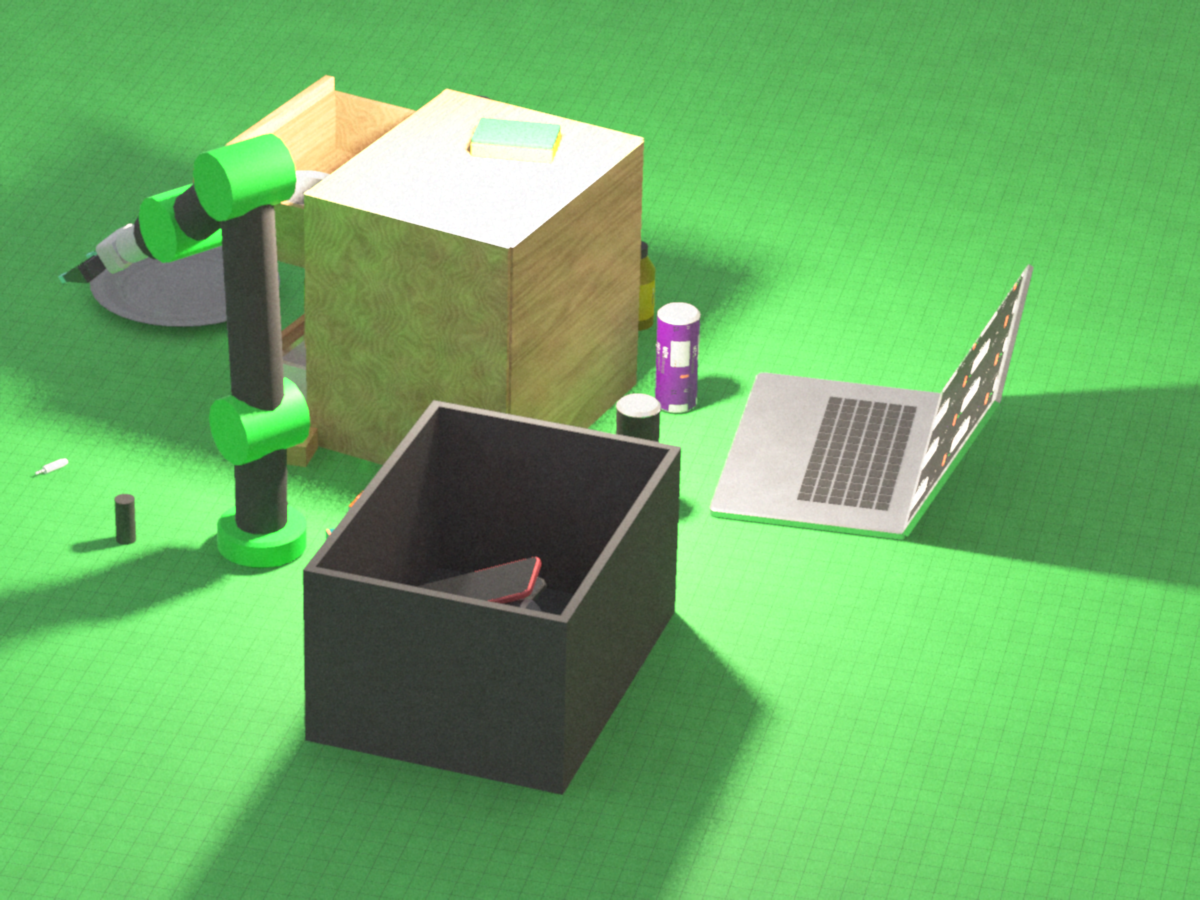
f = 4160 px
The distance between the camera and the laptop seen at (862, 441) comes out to 5.2 m.
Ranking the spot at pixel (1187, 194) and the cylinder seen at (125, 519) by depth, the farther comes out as the spot at pixel (1187, 194).
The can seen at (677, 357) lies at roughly 5.2 m from the camera.
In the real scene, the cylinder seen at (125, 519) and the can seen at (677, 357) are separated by 0.7 m, point to point.
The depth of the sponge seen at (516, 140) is 5.1 m.
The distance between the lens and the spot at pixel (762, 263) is 5.6 m.
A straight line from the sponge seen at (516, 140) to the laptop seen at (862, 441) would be 0.6 m long.
